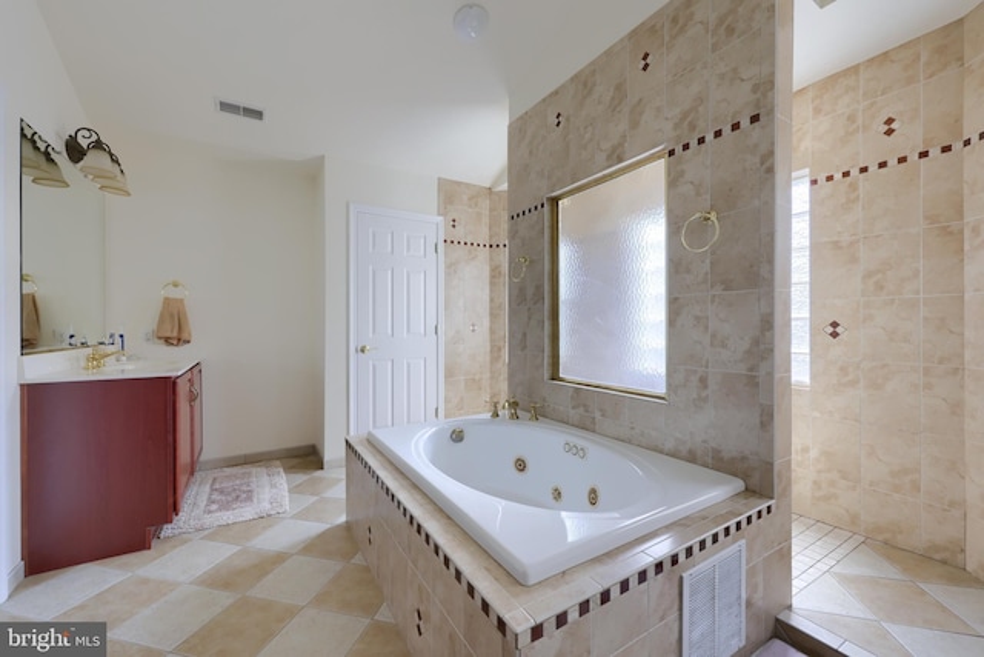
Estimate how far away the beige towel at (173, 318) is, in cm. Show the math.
Opposite edges: (173, 297), (173, 345)
Actual size ~ 33.2 cm
Size in the image = 345 - 297 = 48 px
Focal length ~ 420 px
Depth = focal length * actual size / size in the image = 420 * 33.2 / 48 = 290.5 cm
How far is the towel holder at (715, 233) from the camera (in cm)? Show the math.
Opposite edges: (700, 211), (700, 253)
Actual size ~ 15.2 cm
Size in the image = 253 - 211 = 42 px
Depth = focal length * actual size / size in the image = 420 * 15.2 / 42 = 152.0 cm
